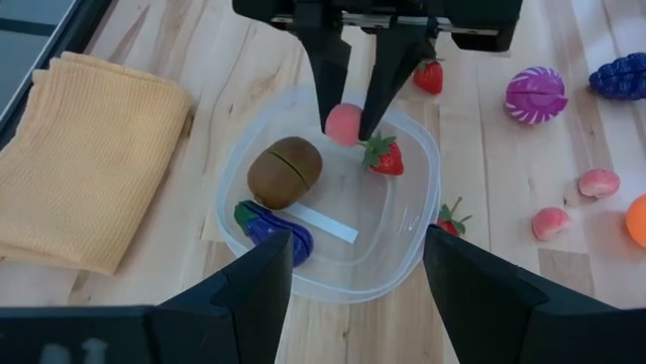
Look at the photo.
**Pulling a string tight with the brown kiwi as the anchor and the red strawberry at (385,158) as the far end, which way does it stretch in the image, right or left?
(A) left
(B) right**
(B) right

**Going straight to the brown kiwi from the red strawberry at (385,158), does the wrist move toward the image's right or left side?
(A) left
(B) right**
(A) left

